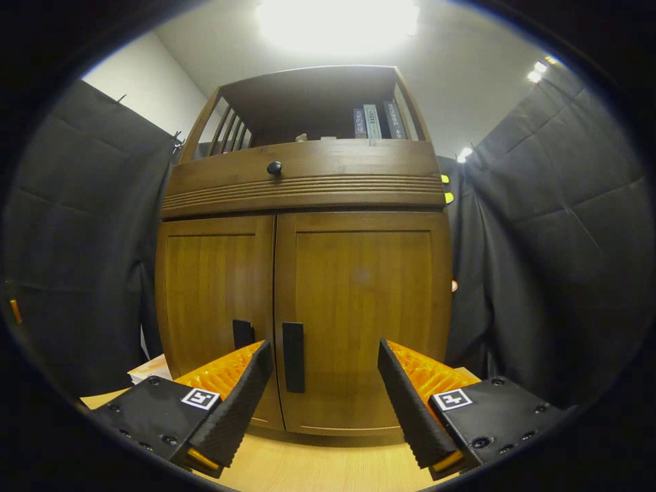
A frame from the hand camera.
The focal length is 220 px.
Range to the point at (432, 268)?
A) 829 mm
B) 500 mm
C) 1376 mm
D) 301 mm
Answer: D)
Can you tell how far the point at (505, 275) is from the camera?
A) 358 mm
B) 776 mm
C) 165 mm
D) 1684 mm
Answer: B)
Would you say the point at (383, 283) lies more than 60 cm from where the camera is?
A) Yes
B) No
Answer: B)
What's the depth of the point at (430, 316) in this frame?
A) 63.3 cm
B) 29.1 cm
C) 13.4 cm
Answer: B)
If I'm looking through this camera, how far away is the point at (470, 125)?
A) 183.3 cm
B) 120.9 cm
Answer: B)
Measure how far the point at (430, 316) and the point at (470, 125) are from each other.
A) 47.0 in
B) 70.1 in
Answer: B)
